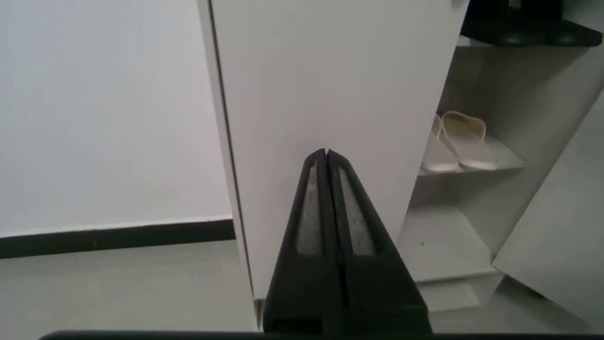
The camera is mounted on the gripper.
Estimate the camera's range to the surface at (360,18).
27.5 centimeters
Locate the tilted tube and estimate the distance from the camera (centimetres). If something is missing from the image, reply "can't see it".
can't see it
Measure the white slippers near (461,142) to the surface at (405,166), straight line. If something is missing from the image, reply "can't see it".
20.9 centimeters
